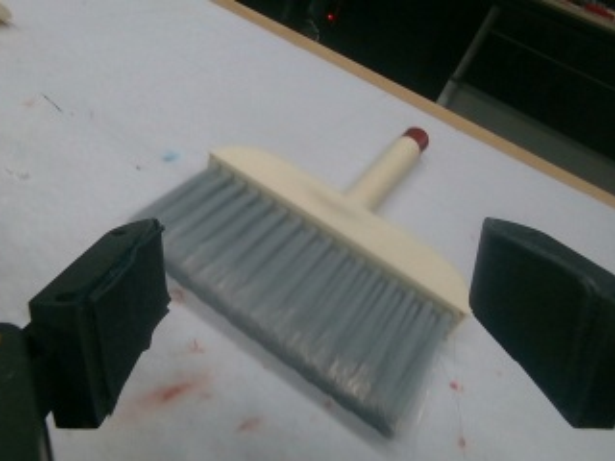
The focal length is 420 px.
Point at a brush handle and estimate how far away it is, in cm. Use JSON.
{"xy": [389, 168], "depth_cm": 28.6}
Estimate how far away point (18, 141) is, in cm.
23.2
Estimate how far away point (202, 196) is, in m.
0.216
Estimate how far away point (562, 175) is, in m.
0.453
